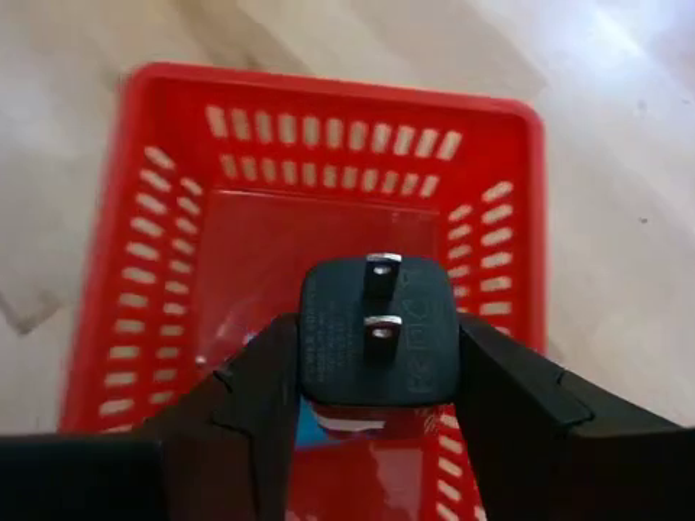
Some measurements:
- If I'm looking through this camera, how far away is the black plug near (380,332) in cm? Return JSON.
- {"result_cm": 8.8}
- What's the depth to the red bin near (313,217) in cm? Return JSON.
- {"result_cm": 17.6}
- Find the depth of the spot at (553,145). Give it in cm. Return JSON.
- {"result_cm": 19.3}
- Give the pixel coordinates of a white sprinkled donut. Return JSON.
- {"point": null}
